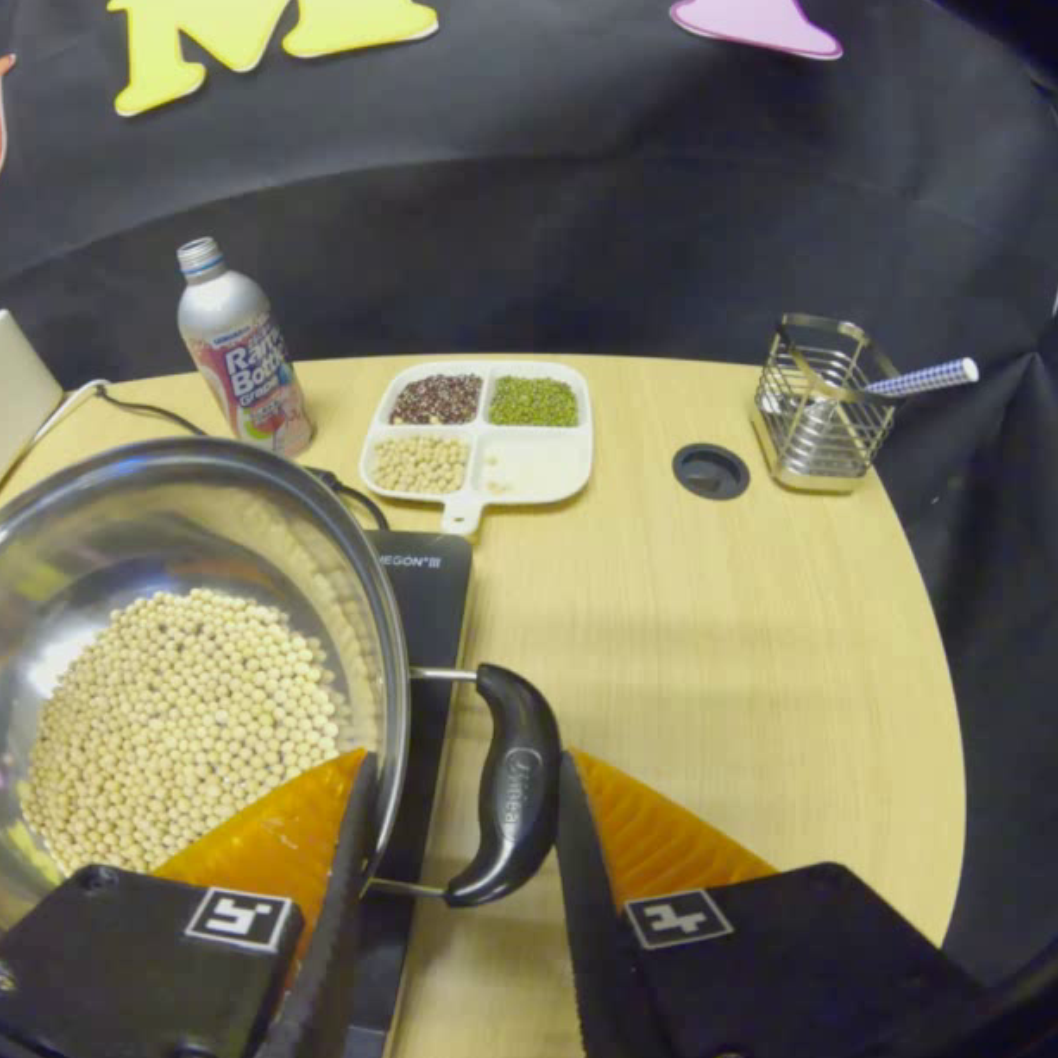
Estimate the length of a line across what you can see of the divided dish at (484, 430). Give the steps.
Actual size ≈ 15.9 cm
Edge pixels: (363, 447), (594, 447)
Size in the image = 594 − 363 = 231 px
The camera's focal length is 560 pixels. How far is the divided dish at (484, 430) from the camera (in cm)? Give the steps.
Distance = focal length × actual size ÷ size in the image = 560 × 15.9 ÷ 231 = 38.5 cm
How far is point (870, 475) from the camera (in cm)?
30.2
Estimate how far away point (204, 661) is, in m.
0.22
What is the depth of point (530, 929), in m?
0.18
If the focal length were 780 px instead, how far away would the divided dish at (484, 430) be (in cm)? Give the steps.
Distance = focal length × actual size ÷ size in the image = 780 × 15.9 ÷ 231 = 53.7 cm
